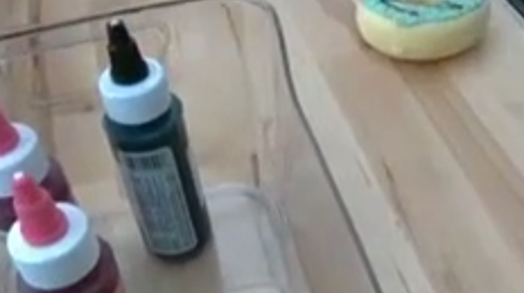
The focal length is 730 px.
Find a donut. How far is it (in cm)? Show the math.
Position in the image: (421, 16)
Edges: (357, 11), (488, 11)
Span in the image = 488 - 357 = 131 px
Physical span: about 8.1 cm
Distance = focal length * physical span / span in the image = 730 * 8.1 / 131 = 45.1 cm
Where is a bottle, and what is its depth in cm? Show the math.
Position in the image: (145, 129)
Edges: (114, 148), (186, 130)
Span in the image = sqrt((186 - 114)^2 + (148 - 130)^2) = 74 px
Physical span: about 3.1 cm
Distance = focal length * physical span / span in the image = 730 * 3.1 / 74 = 30.6 cm
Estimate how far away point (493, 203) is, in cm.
37.0
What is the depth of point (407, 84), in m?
0.439
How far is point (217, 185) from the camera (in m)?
0.394
